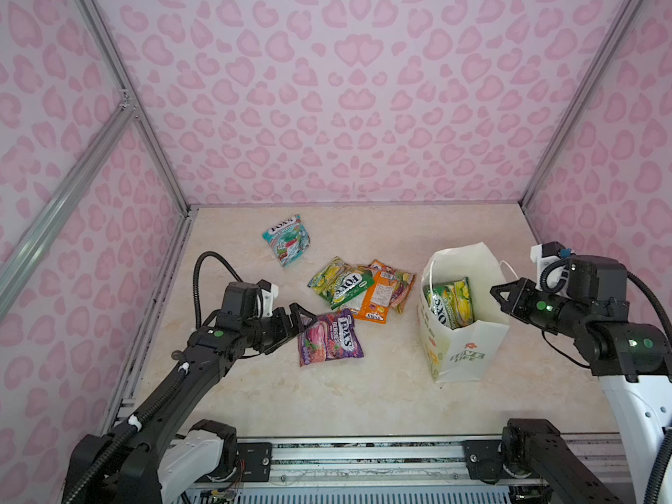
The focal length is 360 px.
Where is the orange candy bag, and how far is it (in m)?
(389, 288), 0.964 m
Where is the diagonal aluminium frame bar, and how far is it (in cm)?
(53, 205), 68.1 cm
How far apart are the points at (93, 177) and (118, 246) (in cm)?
22.0
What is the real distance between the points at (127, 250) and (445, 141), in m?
0.956
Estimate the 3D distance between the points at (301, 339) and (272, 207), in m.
0.516
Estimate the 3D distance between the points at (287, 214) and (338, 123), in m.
0.347
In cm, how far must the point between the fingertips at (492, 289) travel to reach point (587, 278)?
20.6
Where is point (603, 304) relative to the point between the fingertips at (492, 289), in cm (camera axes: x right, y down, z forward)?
5.7, -1.3, -21.3
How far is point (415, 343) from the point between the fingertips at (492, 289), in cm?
29.3
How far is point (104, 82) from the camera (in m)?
0.864
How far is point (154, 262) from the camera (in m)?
1.093
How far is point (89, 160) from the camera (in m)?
0.769
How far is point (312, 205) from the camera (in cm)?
123.6
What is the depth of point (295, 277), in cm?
104.2
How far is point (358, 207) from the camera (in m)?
1.228
